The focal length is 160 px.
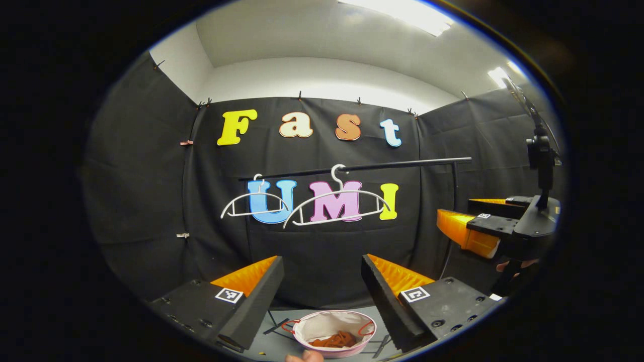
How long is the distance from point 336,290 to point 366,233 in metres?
0.56

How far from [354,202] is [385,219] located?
30.3 cm

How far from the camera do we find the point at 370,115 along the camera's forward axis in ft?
3.95

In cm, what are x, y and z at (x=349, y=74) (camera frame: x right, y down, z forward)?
(32.3, -144.2, 143.4)

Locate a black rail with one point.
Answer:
(402,164)

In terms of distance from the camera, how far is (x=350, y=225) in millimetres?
1004

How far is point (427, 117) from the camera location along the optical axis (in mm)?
1180

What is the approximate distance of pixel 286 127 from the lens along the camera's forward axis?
1.06 metres

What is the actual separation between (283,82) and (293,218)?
144.6 cm

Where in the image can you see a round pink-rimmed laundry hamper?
(334, 324)

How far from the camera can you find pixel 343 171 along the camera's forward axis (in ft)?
1.68

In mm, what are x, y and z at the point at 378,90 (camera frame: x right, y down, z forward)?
(641, -1203, 1454)

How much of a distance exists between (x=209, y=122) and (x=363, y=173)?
4.028ft

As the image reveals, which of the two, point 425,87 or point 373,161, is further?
point 425,87

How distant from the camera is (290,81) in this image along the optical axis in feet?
4.23

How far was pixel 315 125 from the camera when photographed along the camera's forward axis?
111.0cm

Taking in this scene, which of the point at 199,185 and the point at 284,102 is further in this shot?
the point at 284,102

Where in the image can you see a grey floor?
(271, 344)

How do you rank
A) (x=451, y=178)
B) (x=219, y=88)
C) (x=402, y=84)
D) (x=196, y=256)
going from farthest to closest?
1. (x=402, y=84)
2. (x=219, y=88)
3. (x=451, y=178)
4. (x=196, y=256)

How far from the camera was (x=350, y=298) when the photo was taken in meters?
0.97
